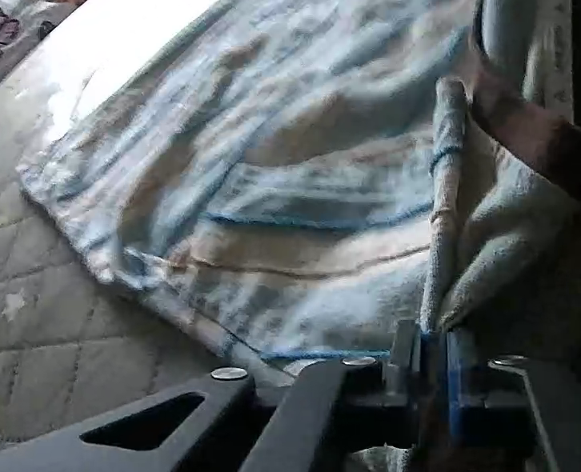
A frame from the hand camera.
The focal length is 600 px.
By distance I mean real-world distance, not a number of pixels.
line length pixel (131, 47) to pixel (198, 323): 339 mm
farther of pixel (131, 47) and pixel (220, 74): pixel (131, 47)
distance from camera to pixel (198, 323): 231 mm
depth reading for pixel (364, 187): 237 mm
3D dist pixel (220, 74) to pixel (18, 360): 212 mm
distance camera to pixel (2, 243): 386 mm
closer to camera (pixel (465, 274) vs pixel (18, 360)): pixel (465, 274)
